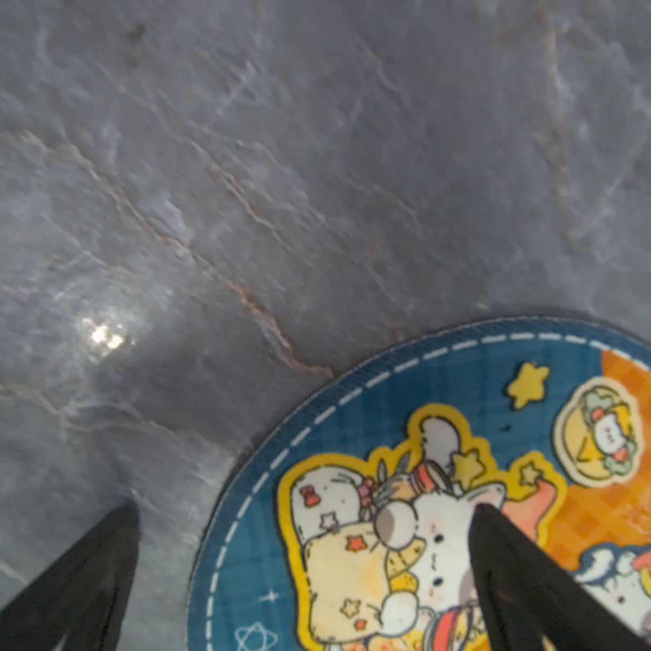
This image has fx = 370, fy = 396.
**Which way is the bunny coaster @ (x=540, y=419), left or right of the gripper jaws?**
right

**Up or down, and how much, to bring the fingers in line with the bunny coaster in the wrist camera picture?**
1.7 cm up

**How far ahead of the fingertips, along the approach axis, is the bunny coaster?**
about 1.9 cm

